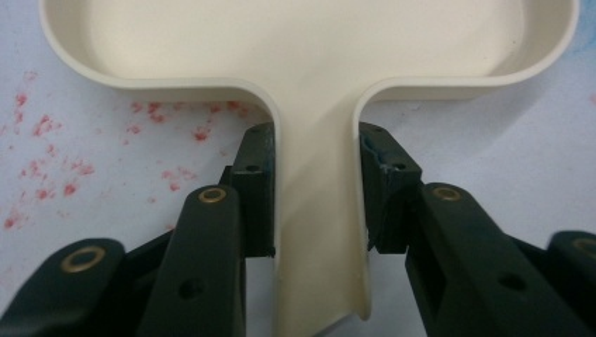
From the look of it, the dustpan located at 302,48 is 0.107 m from the camera.
Along the camera's viewing axis, the table located at 85,169 is 0.114 m out.
The range from the camera to the point at 280,229 is 0.095 m.
The depth of the point at 377,120 is 0.107 m.
The estimated depth of the point at 243,117 from the camera is 0.112 m.
The table located at 85,169 lies at a distance from the dustpan located at 302,48 of about 0.093 m.
